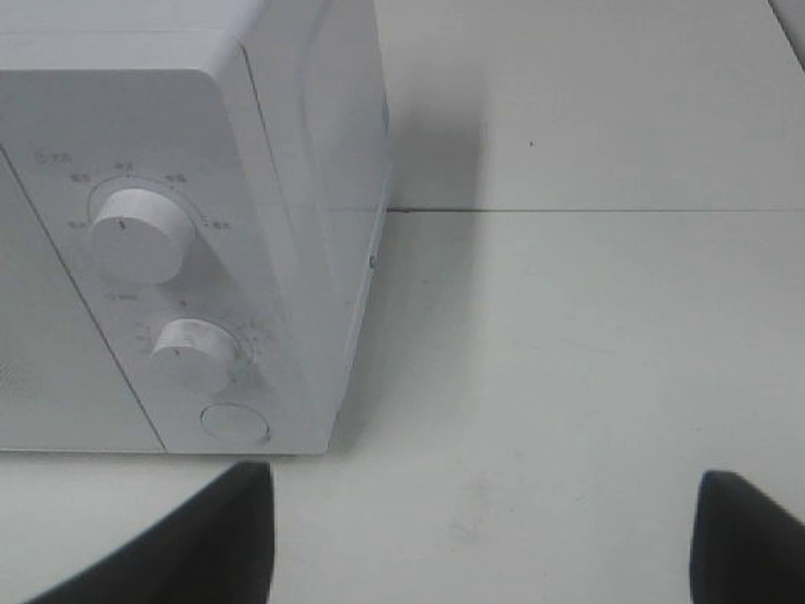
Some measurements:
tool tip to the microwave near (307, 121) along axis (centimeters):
29.8
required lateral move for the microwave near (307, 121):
left
